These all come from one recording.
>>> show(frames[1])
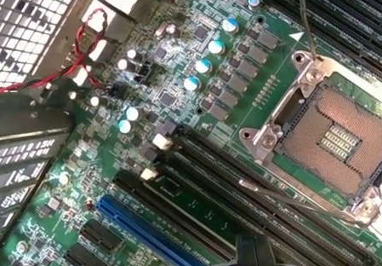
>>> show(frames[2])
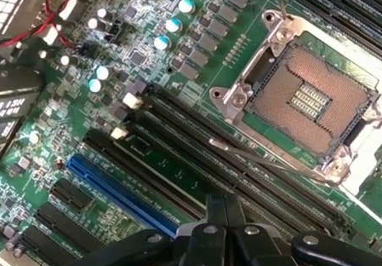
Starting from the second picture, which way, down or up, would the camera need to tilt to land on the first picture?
Up.

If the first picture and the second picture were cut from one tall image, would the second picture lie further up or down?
Down.

